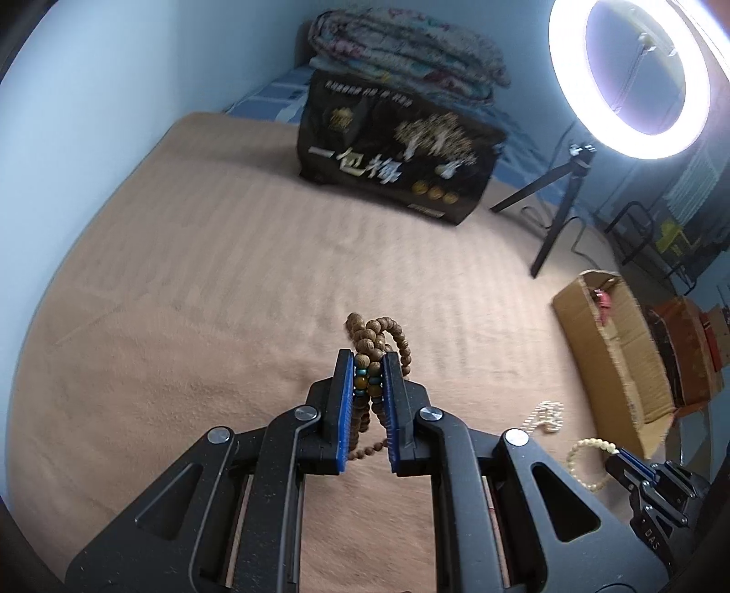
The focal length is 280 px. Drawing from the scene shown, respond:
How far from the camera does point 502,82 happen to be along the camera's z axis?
0.745 m

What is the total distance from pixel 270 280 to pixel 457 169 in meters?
0.242

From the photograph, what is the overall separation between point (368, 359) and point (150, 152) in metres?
0.455

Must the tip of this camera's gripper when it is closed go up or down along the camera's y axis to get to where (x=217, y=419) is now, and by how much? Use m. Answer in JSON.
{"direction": "down", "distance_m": 0.060}

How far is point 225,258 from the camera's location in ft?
0.795

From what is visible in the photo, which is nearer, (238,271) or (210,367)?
(210,367)

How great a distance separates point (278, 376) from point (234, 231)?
6.16 inches

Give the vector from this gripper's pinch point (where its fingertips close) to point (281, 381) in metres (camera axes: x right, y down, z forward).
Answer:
(-0.063, 0.035, 0.065)

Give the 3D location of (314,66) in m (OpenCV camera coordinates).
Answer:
(-0.184, -0.793, 0.763)

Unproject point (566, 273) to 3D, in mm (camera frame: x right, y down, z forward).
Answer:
(335, -24, 383)

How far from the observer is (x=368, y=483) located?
0.547 feet

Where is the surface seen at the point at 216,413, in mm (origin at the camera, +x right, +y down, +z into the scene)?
(-109, 91, 168)

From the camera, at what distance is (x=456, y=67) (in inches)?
28.97

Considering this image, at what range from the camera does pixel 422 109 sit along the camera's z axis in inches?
10.15

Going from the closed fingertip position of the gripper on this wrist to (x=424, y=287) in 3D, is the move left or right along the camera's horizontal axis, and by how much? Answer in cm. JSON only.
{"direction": "right", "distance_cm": 6.0}

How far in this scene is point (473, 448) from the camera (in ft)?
0.197

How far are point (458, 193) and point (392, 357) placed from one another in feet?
0.889

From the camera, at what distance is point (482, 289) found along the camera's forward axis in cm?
30.3

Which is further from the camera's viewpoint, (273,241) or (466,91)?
(466,91)

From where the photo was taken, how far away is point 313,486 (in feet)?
0.514

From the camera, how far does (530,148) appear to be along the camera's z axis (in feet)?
2.765

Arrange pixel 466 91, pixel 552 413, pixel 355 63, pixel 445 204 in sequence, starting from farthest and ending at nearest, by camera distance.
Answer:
1. pixel 466 91
2. pixel 355 63
3. pixel 445 204
4. pixel 552 413

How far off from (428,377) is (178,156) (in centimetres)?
43.3

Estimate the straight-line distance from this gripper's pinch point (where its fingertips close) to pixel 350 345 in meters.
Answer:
0.099

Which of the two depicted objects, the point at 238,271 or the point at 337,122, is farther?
the point at 337,122

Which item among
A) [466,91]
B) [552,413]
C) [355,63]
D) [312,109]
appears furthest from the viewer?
[466,91]

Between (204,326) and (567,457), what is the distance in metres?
0.378
